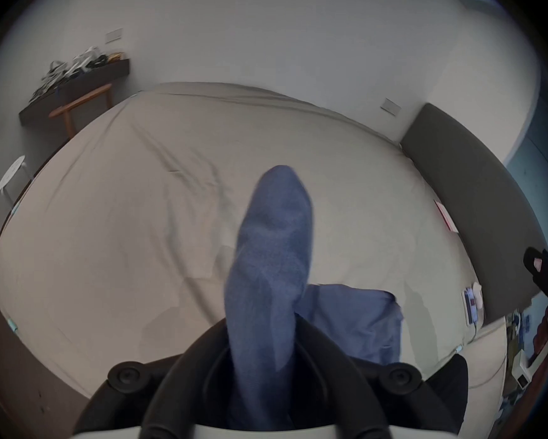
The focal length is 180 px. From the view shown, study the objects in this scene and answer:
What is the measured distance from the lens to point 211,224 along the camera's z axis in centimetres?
31.6

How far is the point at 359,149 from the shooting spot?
30.38 inches

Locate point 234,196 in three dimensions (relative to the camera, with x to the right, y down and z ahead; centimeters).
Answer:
(-8.3, -5.0, 37.3)

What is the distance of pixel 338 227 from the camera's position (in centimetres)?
40.0

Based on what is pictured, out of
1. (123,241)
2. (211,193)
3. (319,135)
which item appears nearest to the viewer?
(123,241)

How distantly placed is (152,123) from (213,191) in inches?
17.50

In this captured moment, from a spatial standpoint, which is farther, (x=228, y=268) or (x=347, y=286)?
(x=347, y=286)

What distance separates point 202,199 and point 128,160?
0.895 ft

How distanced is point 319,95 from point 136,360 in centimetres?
149.4

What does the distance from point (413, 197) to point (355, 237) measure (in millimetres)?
548

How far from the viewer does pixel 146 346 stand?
166mm

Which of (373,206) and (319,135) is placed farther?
(319,135)

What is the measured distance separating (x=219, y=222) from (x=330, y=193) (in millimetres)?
308

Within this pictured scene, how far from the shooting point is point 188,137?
1.561ft

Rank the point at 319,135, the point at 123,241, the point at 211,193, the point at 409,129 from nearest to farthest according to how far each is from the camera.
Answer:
the point at 123,241 → the point at 211,193 → the point at 319,135 → the point at 409,129

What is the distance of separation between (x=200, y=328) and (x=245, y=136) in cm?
54.7

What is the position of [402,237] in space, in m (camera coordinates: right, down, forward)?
(0.393, 0.050, 0.456)

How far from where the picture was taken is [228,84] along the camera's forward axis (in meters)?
0.959

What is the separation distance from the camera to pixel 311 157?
568mm

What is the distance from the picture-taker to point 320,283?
0.300 metres

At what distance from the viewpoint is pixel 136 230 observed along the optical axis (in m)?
0.265

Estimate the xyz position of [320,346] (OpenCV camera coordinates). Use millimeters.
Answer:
(21, 55, 63)

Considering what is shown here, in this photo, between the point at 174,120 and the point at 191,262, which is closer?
the point at 191,262
